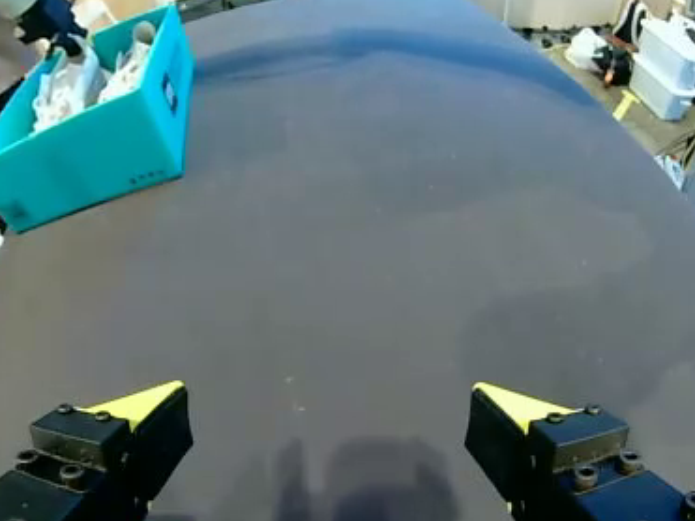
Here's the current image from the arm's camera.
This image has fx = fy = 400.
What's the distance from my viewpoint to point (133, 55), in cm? Somewhere near 50.3 centimeters.
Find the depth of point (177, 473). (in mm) Looks like 272 millimeters.
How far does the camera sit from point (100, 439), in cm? Roughly 6.1 centimeters.
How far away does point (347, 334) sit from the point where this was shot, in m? Estimated at 0.338 meters.
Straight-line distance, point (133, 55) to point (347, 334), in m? My estimate is 0.542 meters.
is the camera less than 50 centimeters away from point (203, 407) yes
